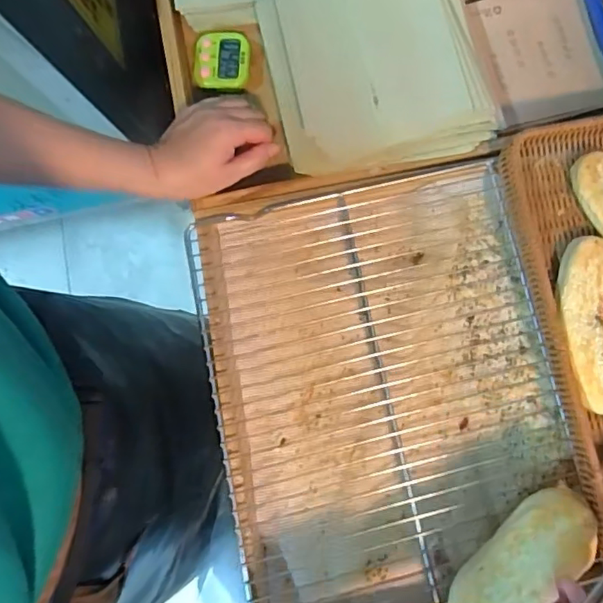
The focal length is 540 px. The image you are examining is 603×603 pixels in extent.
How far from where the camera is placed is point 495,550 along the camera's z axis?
0.425 metres

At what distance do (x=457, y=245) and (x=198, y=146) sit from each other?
26.7cm

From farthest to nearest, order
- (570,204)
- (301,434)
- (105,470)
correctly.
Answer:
(301,434) > (570,204) > (105,470)

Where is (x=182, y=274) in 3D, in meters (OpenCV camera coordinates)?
(-0.290, -0.075, 1.412)

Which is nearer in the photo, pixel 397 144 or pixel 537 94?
pixel 397 144

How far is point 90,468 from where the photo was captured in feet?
1.331

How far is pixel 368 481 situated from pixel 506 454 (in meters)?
0.134

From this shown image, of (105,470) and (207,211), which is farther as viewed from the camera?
(207,211)

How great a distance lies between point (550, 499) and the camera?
427mm

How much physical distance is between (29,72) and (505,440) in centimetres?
72.5

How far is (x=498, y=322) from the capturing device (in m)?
0.518

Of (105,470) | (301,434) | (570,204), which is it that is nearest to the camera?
(105,470)

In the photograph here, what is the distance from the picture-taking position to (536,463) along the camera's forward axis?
498 millimetres

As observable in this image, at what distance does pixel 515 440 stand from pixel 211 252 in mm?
343

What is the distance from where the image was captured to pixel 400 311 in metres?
0.528

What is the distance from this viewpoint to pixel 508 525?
1.412ft

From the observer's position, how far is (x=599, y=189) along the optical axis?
17.38 inches

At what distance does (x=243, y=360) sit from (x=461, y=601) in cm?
27.9

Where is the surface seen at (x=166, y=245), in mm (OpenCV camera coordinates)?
(-328, -147, 1394)

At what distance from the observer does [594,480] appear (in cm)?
41.3

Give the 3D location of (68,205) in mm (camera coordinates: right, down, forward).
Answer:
(-481, -209, 1198)

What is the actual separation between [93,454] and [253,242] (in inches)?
9.70
